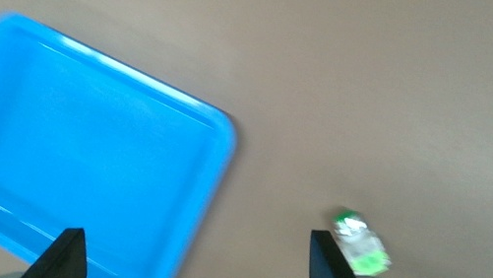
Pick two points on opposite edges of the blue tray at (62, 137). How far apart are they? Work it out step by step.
True span ≈ 26.1 cm
Edges: (29, 261), (124, 64)
Apparent span = √((124 - 29)² + (261 - 64)²) = 219 px
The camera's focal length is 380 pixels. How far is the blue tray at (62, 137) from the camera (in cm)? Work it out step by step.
Depth = focal length · true span / apparent span = 380 · 26.1 / 219 = 45.3 cm
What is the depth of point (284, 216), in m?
0.436
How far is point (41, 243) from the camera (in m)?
0.468
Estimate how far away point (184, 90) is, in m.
0.454
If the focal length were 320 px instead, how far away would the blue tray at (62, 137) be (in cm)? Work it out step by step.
Depth = focal length · true span / apparent span = 320 · 26.1 / 219 = 38.1 cm
